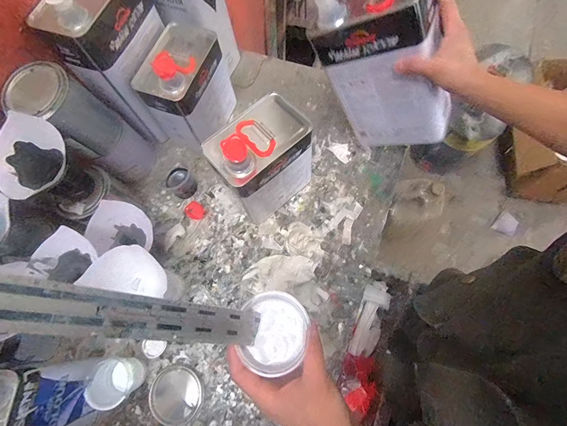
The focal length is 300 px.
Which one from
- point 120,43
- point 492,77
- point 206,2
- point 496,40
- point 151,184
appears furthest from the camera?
point 496,40

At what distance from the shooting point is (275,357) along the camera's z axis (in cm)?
30.4

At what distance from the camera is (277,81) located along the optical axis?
2.464 feet

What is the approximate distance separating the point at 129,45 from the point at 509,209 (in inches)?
64.87

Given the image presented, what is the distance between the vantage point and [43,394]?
44.4 cm

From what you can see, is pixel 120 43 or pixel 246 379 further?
pixel 120 43

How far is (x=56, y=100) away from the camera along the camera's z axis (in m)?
0.46

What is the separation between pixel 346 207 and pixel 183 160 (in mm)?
387

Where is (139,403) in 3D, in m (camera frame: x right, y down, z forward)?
(-0.263, 0.347, 0.553)

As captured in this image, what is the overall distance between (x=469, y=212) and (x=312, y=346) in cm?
145.0

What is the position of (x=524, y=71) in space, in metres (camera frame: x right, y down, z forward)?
(1.034, -0.605, 1.299)

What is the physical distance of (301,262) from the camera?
538 millimetres

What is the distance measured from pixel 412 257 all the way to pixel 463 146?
1.729 ft

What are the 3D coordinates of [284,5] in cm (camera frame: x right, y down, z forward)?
(0.4, -66.5, 96.9)

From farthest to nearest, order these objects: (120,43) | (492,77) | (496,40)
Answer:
(496,40)
(120,43)
(492,77)

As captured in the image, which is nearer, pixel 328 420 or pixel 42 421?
pixel 328 420

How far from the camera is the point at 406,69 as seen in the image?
444mm

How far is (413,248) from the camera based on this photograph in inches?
56.23

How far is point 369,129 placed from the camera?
0.59m

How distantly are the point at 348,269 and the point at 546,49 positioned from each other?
7.919 ft

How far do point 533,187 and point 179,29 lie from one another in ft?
5.18

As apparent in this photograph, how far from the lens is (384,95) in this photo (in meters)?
0.51

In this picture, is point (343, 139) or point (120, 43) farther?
point (343, 139)
